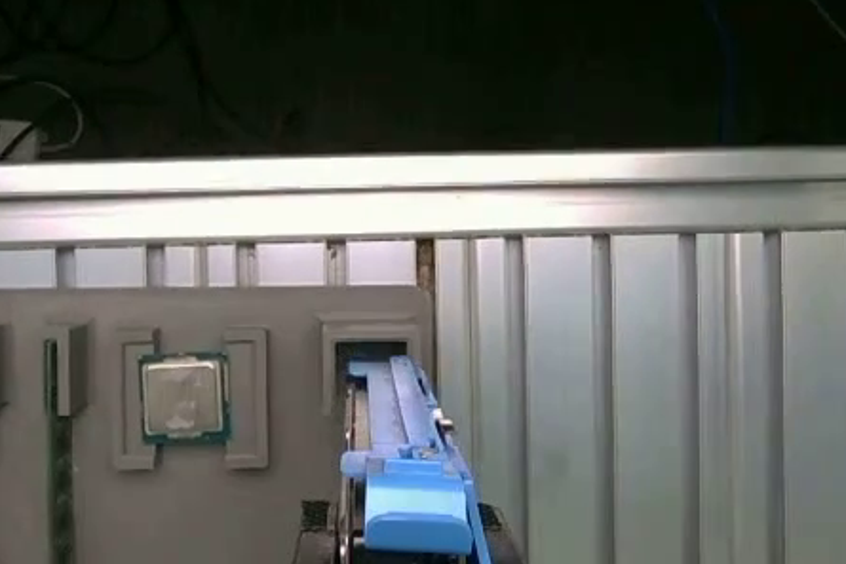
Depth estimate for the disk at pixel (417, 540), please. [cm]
12.1 centimeters

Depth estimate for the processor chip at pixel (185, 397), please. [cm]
31.2 centimeters

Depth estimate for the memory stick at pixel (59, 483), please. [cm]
31.2 centimeters

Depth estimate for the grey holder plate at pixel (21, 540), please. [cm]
32.1 centimeters

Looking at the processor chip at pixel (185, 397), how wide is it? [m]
0.036 meters

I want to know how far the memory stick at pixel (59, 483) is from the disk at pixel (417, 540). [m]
0.240 meters

